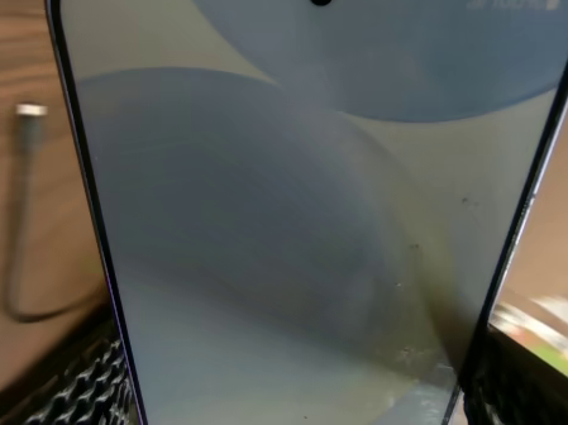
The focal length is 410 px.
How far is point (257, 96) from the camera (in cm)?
6.2
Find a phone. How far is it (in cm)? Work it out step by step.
Pixel: (316, 110)
Edge pixels: (87, 197), (533, 197)
Apparent size = 533 − 87 = 446 px
Real size ≈ 7.4 cm
Distance = focal length × real size ÷ apparent size = 410 × 7.4 ÷ 446 = 6.8 cm
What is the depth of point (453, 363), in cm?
8.3
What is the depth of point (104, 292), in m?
0.493
